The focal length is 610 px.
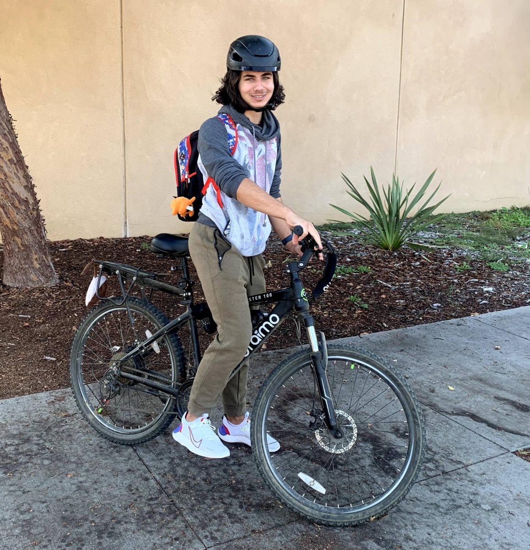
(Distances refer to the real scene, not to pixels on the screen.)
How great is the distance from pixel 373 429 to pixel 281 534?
1049mm

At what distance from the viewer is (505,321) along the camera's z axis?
5441mm

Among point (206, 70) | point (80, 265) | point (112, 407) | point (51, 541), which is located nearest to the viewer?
point (51, 541)

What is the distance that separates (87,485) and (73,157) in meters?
4.96

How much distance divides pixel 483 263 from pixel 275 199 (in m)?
5.32

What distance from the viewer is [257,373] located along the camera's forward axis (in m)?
4.20

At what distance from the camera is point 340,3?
823 cm

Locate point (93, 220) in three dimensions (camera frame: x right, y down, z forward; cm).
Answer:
(-204, -65, 729)

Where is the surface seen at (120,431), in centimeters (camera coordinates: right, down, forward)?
(-77, 83, 326)

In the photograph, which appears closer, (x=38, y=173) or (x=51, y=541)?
(x=51, y=541)

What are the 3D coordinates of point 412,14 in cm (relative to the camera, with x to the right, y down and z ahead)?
(215, -379, 891)

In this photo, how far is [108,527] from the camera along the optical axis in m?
2.62

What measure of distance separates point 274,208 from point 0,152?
343 cm

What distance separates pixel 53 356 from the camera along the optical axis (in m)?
4.37

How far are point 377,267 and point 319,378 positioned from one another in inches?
169

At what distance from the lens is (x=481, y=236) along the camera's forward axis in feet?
28.1

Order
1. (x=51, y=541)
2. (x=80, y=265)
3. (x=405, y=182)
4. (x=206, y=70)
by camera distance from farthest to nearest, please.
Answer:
(x=405, y=182) > (x=206, y=70) > (x=80, y=265) > (x=51, y=541)

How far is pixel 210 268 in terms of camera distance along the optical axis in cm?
279

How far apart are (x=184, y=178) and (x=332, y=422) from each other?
131 cm

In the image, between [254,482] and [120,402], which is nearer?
[254,482]

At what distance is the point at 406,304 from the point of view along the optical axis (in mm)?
5793

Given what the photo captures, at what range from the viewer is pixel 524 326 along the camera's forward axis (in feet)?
17.4
